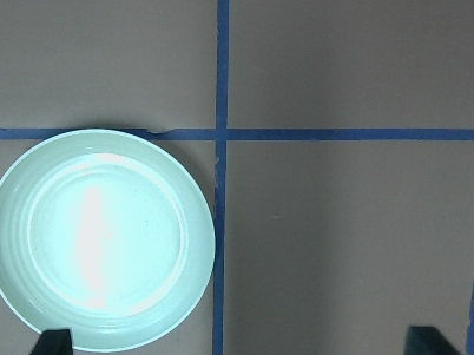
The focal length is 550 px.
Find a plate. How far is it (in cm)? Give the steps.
Location: (100, 234)
Edge pixels: (99, 130), (99, 350)
Size in the image = 350 - 130 = 220 px
Real size ≈ 19.7 cm
Distance = focal length * real size / size in the image = 550 * 19.7 / 220 = 49.2 cm
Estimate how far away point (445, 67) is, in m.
0.466
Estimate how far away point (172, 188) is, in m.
0.473
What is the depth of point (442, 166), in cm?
48.2
